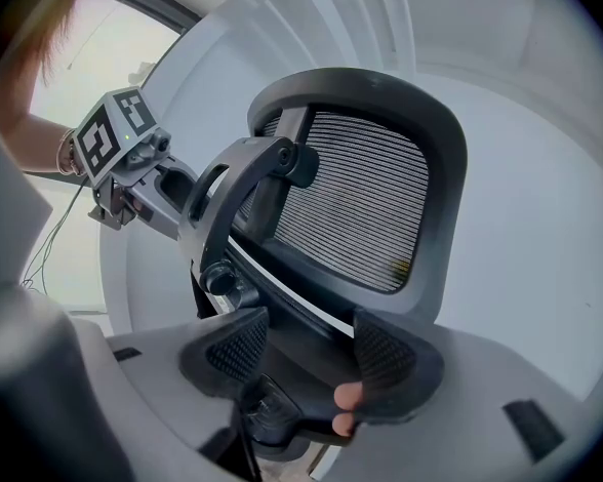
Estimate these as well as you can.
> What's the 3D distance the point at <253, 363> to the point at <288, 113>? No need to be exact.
About 19 cm
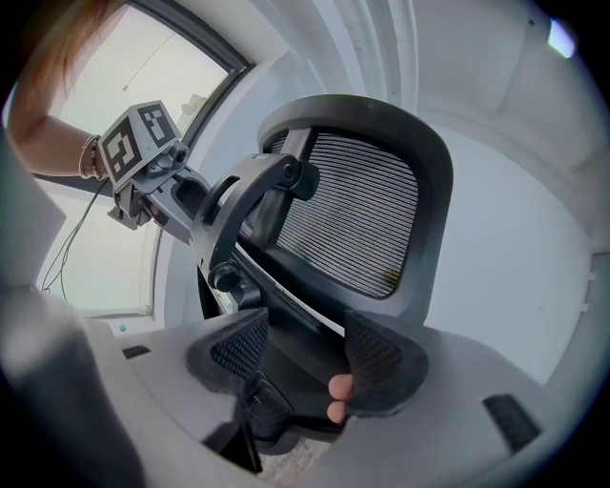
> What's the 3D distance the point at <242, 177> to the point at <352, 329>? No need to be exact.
About 13 cm
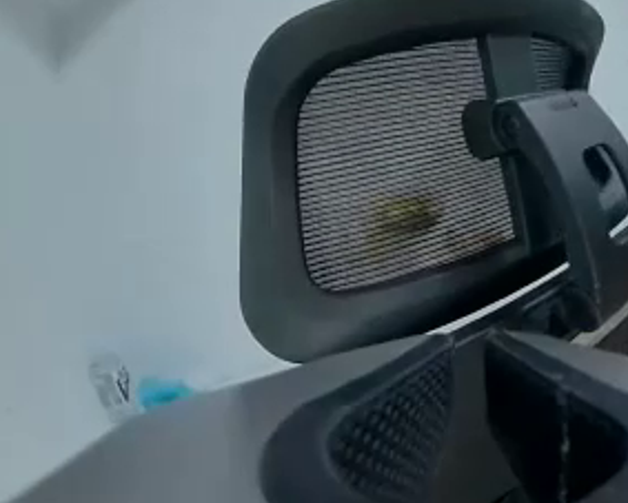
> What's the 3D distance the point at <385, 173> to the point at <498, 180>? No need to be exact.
About 7 cm
